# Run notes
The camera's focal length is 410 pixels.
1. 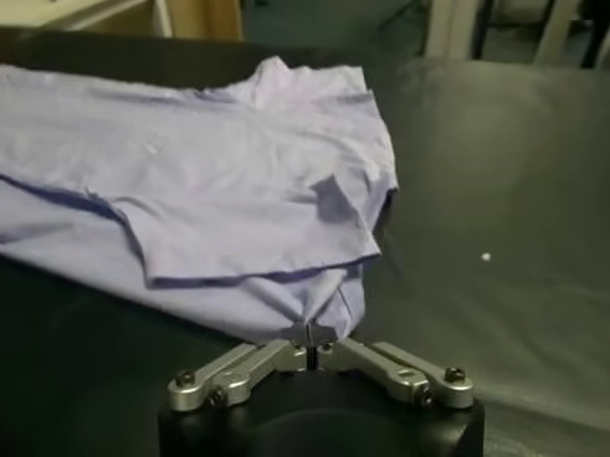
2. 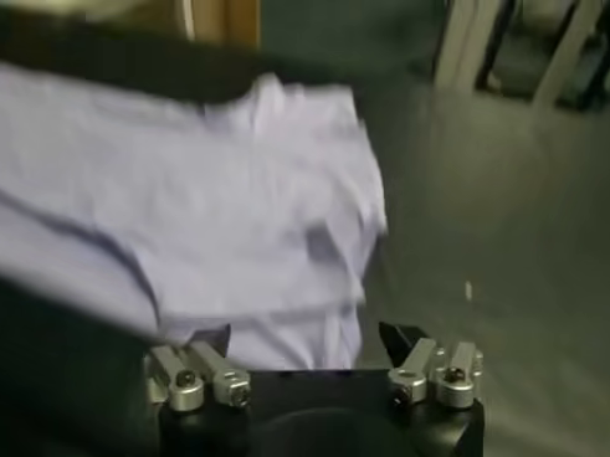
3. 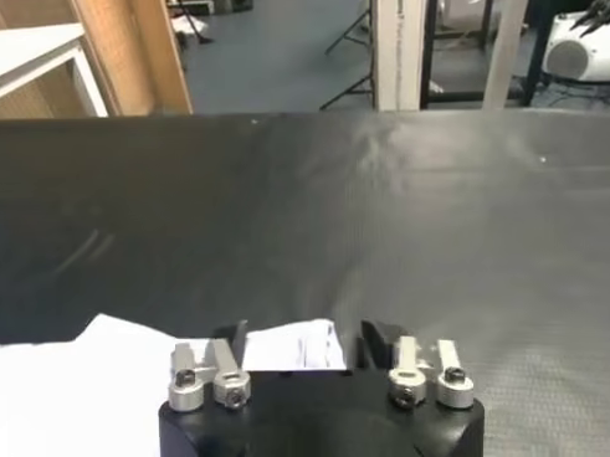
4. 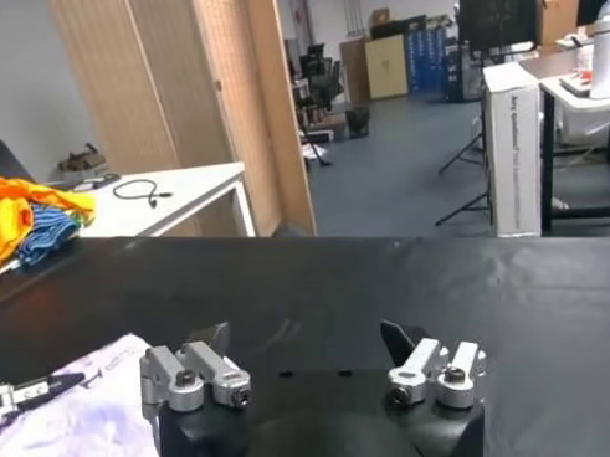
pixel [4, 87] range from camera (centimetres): 330.5
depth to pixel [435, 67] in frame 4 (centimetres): 627.1
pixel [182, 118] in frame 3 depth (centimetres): 49.5
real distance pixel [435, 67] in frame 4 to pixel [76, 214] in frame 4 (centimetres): 632.5
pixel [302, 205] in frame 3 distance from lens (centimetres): 33.9
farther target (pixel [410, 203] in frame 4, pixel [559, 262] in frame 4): pixel [410, 203] in frame 4
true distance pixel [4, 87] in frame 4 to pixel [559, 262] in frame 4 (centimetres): 416.5
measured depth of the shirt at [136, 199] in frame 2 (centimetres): 30.6
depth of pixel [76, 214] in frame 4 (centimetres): 98.0
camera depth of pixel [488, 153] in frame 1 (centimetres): 42.4
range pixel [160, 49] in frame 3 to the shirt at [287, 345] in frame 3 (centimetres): 220.2
